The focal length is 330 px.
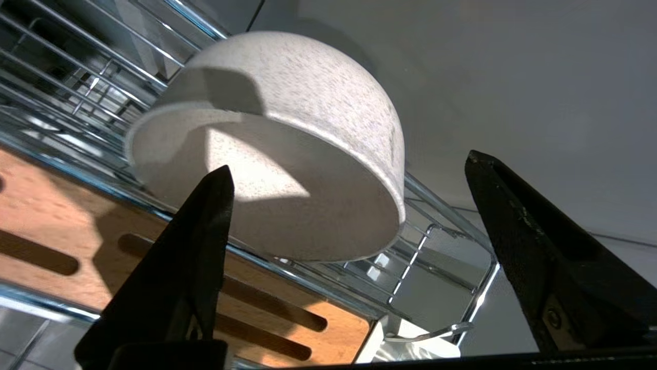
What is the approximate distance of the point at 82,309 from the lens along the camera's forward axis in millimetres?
141

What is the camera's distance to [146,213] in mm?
141

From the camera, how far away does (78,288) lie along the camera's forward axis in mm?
138

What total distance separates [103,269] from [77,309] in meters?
0.021

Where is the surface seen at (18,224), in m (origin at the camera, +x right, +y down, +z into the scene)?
(-0.118, 0.013, 0.127)

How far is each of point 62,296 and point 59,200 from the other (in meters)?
0.041

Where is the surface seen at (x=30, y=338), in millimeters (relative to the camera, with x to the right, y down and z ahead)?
(-549, 274, 613)

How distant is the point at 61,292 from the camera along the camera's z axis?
13.6cm

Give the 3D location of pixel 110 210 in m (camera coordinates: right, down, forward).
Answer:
(-0.089, 0.008, 0.136)

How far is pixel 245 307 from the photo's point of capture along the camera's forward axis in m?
0.164

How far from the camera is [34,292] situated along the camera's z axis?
13.3cm

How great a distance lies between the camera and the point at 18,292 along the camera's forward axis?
132 millimetres

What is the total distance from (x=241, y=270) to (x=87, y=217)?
0.222 feet

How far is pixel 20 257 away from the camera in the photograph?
0.429ft

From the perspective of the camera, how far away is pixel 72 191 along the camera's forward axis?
13.0cm
